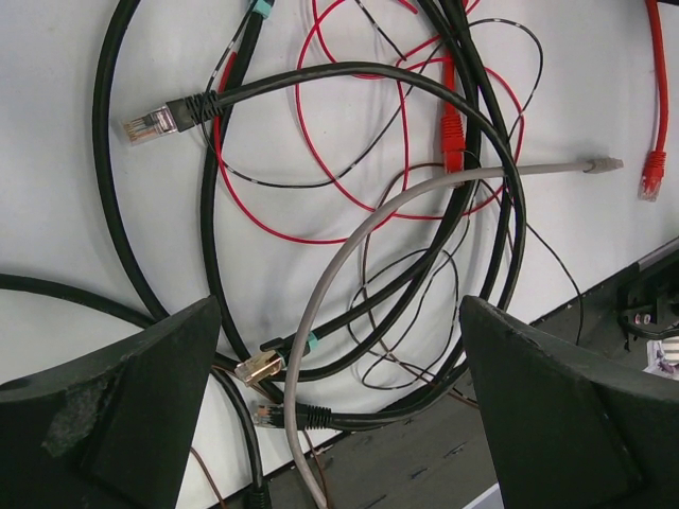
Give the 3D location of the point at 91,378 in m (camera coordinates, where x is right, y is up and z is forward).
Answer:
(-0.048, -0.023, 0.078)

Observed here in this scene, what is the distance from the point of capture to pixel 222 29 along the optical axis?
0.630 feet

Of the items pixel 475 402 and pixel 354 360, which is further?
pixel 475 402

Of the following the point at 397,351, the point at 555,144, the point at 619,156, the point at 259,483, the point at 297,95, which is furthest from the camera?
the point at 619,156

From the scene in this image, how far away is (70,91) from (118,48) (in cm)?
2.7

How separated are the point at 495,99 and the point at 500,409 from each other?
0.20 m

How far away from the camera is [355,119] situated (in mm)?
231

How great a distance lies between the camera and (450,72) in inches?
9.89

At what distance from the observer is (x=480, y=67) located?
24.5 cm

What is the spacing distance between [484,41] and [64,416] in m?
0.29

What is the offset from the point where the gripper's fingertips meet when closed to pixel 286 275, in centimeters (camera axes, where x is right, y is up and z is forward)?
(-2.9, 0.8, 8.0)

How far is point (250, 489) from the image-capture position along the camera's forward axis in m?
0.24

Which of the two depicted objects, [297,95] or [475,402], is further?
[475,402]

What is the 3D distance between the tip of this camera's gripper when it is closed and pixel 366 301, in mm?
94

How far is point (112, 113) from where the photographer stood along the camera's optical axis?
17.9 cm

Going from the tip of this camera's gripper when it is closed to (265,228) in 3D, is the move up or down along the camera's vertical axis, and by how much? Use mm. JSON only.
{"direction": "up", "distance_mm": 33}

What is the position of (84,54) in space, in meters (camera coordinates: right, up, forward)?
(-0.108, 0.085, 0.171)

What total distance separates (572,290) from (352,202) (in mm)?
224

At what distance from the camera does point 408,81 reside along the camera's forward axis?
8.83 inches

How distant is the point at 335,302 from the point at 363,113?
0.359ft

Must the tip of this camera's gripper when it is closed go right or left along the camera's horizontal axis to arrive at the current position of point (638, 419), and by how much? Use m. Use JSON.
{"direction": "right", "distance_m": 0.045}

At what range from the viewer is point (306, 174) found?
8.81 inches

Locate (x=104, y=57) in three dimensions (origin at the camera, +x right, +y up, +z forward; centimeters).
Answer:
(-9.8, 8.2, 16.8)

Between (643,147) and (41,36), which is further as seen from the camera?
(643,147)

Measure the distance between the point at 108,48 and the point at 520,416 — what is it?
199mm

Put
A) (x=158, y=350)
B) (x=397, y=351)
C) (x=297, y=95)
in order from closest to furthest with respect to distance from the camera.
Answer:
(x=158, y=350) → (x=297, y=95) → (x=397, y=351)

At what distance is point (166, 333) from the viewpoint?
0.349 feet
